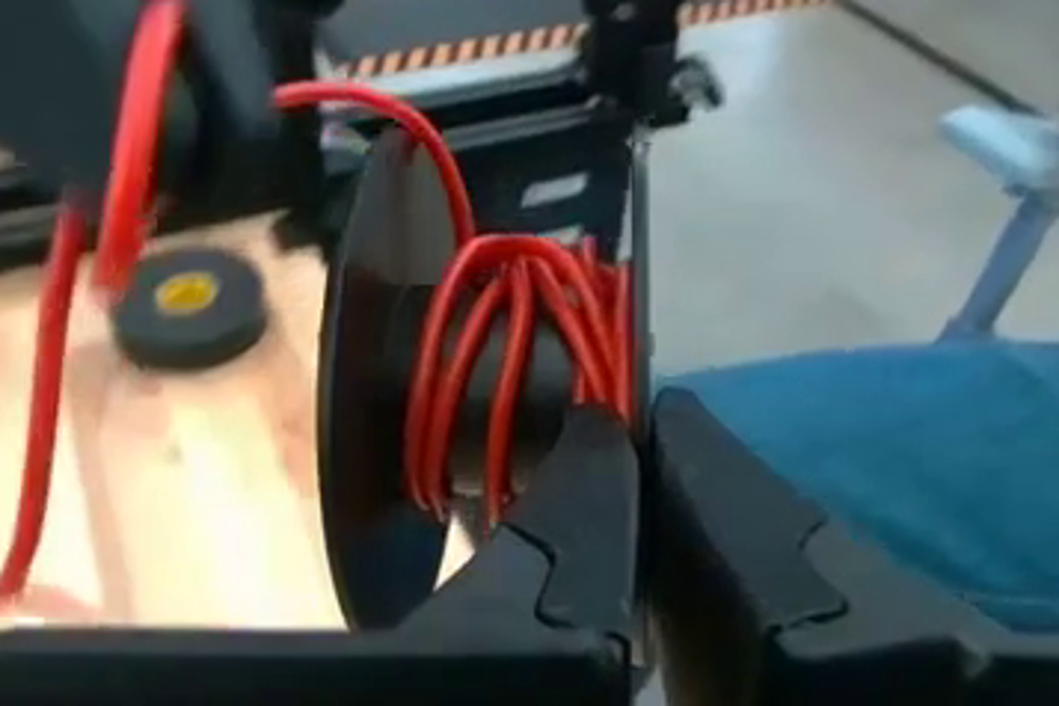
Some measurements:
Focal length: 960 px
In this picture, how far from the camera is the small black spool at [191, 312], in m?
0.47
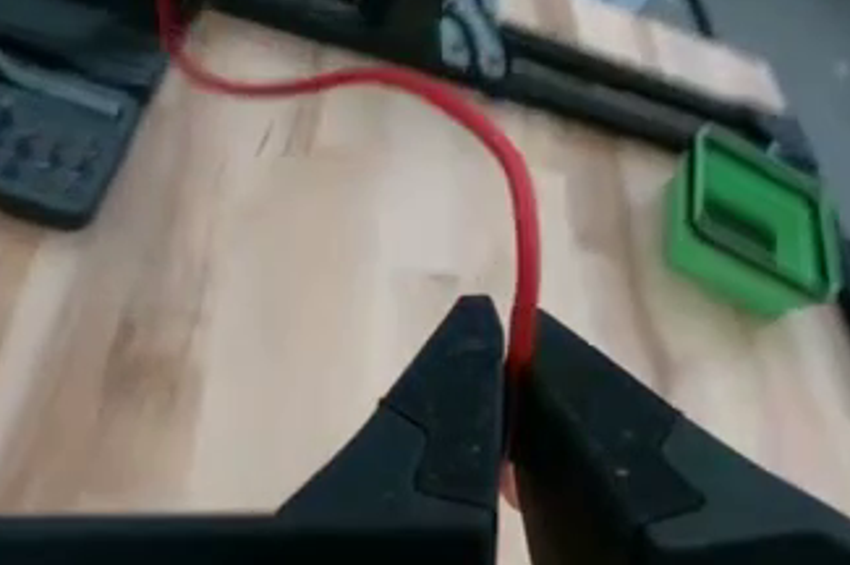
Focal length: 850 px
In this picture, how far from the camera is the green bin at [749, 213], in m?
0.62
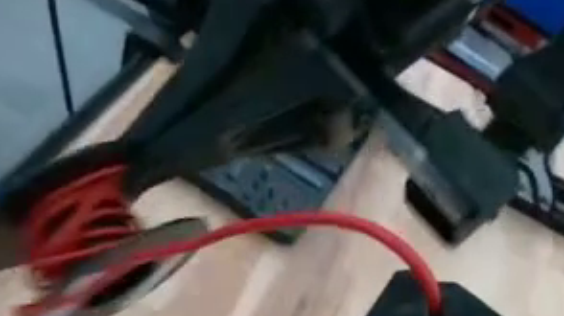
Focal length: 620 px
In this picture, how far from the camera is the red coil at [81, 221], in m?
0.18
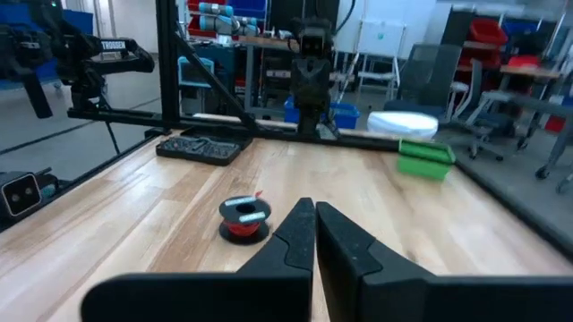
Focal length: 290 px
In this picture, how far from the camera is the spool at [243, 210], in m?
0.39
